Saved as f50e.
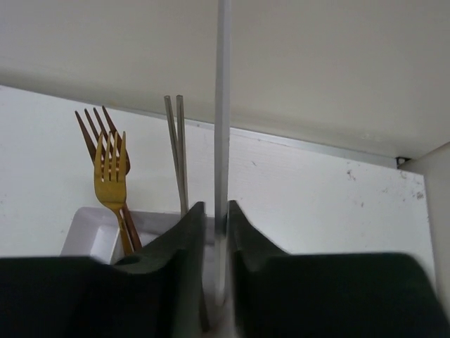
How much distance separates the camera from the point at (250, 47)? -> 25.8 centimeters
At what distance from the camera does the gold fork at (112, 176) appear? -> 19.6 centimeters
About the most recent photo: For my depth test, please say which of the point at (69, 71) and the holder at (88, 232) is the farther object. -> The point at (69, 71)
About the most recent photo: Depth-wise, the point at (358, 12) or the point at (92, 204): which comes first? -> The point at (358, 12)
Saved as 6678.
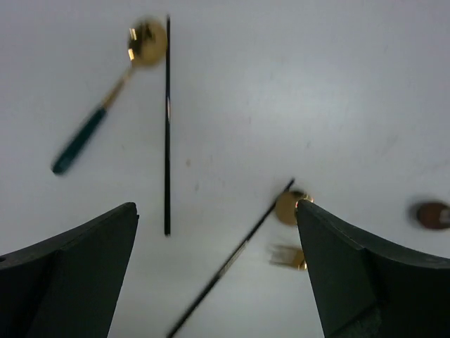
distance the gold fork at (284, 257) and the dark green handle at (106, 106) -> 24.9 centimeters
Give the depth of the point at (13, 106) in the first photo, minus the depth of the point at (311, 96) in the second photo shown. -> 5.3 centimeters
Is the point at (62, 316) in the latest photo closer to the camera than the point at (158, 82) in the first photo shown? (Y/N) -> Y
